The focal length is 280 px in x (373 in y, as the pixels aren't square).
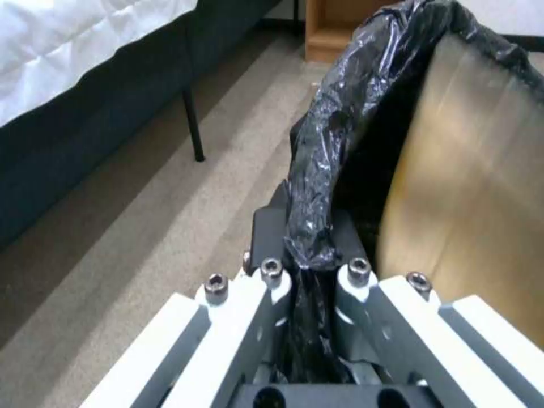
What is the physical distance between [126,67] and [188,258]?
12.21 inches

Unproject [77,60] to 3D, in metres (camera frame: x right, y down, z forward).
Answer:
(-0.276, -0.151, 0.391)

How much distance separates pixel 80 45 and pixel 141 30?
12.4cm

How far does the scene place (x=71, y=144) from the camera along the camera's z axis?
0.44 metres

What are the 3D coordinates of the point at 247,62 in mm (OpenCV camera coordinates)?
(-114, -493, 1307)

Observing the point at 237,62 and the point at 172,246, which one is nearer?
the point at 172,246

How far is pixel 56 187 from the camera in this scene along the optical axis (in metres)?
0.43

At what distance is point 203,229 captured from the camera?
2.175 ft

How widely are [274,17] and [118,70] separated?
128.8 cm

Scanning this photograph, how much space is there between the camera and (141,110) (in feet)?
1.86

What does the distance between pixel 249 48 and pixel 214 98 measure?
45.9 centimetres

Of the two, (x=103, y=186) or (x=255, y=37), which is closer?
(x=103, y=186)

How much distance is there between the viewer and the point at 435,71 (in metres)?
0.12

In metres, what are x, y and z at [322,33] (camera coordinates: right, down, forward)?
(0.240, -0.591, 1.297)

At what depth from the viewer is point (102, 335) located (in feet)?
1.67

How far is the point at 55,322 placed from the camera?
528 millimetres

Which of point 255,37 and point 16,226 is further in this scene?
point 255,37

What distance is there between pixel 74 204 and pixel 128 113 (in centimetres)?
34.4

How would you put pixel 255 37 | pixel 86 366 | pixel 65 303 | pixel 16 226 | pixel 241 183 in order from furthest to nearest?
pixel 255 37
pixel 241 183
pixel 65 303
pixel 86 366
pixel 16 226

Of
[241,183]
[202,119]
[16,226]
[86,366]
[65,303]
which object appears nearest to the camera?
[16,226]

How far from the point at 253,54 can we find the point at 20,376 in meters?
1.23

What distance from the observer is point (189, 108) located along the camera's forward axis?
0.77m

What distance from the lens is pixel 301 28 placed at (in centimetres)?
154.3
